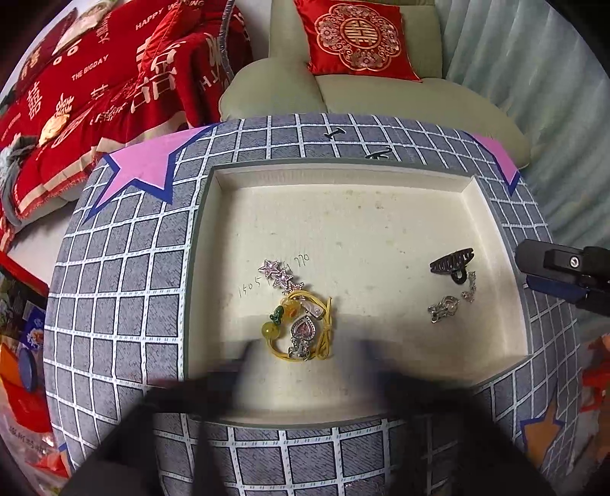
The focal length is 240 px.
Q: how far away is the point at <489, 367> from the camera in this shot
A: 15.5 cm.
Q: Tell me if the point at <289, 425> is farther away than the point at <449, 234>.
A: Nope.
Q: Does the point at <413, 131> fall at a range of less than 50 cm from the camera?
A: Yep.
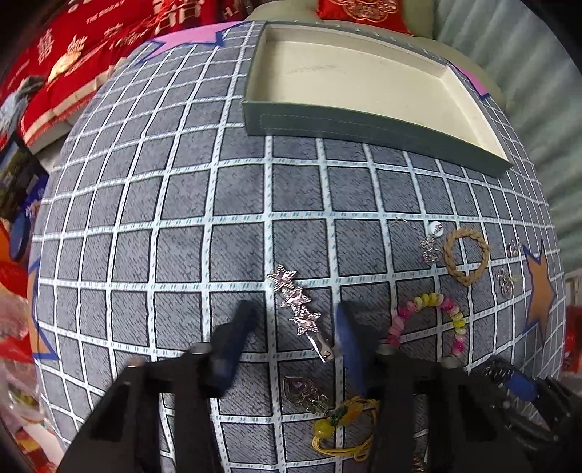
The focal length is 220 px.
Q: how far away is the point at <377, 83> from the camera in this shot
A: 19.0 cm.
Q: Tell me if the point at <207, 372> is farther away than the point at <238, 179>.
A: Nope.
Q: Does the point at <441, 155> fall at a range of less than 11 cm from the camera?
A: Nope.
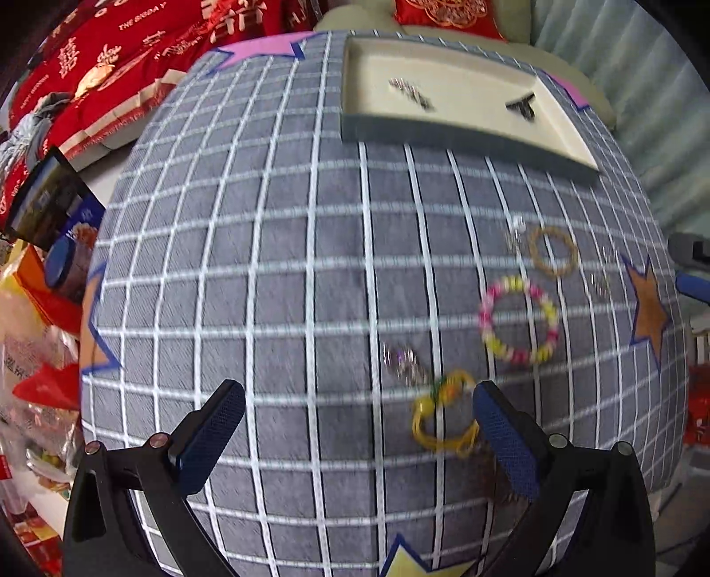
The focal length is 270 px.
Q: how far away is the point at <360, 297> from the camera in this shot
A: 17.2 cm.
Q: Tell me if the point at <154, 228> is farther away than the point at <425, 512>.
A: Yep.
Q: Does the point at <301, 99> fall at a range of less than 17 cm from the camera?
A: Nope.
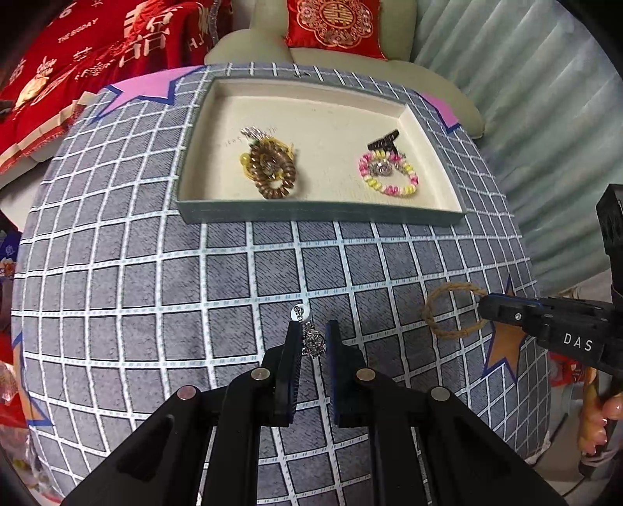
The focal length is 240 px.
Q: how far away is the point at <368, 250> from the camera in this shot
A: 21.6 cm.
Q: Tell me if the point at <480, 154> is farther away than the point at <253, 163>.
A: Yep.
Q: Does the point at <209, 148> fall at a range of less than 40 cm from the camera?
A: Yep.
